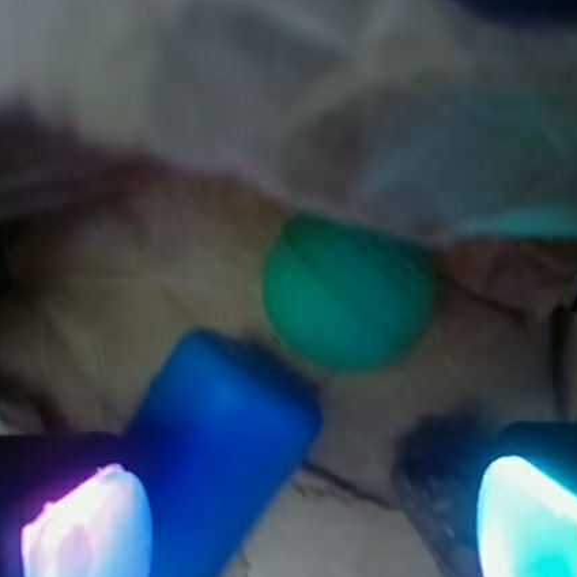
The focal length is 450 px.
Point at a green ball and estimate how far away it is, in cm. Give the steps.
Pixel: (349, 293)
Edges: (263, 275), (426, 321)
Apparent size = sqrt((426 - 263)^2 + (321 - 275)^2) = 169 px
True size: about 3.9 cm
Depth = focal length * true size / apparent size = 450 * 3.9 / 169 = 10.4 cm
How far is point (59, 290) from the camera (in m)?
0.118
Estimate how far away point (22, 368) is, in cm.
11.4
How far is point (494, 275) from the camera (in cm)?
11.2
